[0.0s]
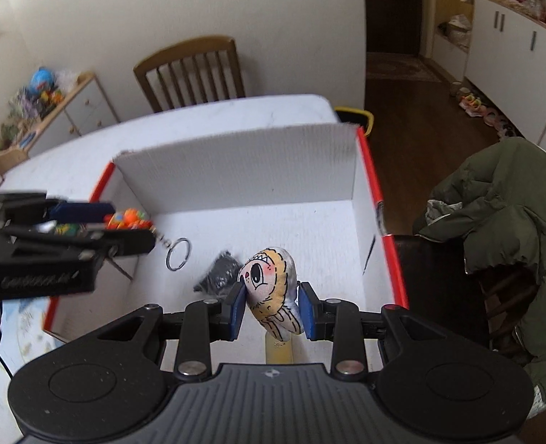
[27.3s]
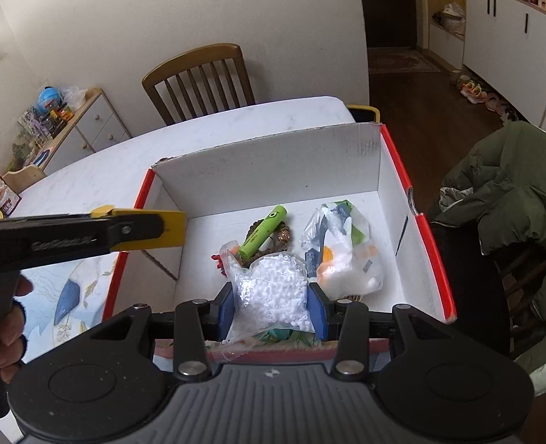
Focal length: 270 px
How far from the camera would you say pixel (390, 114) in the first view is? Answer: 1.651m
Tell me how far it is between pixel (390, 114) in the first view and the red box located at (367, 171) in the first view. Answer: 1.775m
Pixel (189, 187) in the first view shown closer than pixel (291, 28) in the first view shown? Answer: Yes
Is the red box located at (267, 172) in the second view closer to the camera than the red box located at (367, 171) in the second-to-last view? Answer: No
